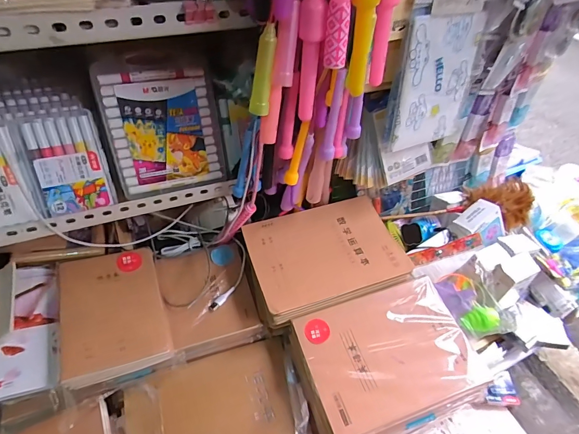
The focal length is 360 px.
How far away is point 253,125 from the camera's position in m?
0.520

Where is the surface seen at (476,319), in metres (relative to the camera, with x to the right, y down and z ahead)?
(0.331, 0.182, 0.637)

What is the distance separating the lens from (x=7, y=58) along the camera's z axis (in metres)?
0.570

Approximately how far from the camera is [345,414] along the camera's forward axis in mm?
499

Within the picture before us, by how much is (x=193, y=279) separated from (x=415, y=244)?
1.493ft

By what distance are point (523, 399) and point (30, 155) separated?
118.9cm

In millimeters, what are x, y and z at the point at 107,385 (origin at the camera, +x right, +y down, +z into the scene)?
(-275, 255, 546)

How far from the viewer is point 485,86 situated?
66.8cm

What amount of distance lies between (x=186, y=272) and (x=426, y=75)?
20.68 inches

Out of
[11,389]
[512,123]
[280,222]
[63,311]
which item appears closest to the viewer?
[11,389]

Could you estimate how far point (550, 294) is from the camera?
0.770 meters

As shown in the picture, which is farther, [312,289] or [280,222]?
[280,222]

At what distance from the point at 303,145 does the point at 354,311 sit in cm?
27.9

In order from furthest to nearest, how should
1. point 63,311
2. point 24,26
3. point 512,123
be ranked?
point 512,123, point 63,311, point 24,26

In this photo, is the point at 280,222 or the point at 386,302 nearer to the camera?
the point at 386,302

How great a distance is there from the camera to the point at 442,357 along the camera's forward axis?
1.842 ft

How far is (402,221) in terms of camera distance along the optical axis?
0.899m

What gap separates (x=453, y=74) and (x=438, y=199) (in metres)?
0.344

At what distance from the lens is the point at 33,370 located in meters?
0.512

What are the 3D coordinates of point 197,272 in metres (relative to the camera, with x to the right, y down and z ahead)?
(-0.173, 0.104, 0.679)

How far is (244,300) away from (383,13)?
486 mm

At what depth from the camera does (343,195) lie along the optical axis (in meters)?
0.761

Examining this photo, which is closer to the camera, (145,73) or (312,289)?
(145,73)
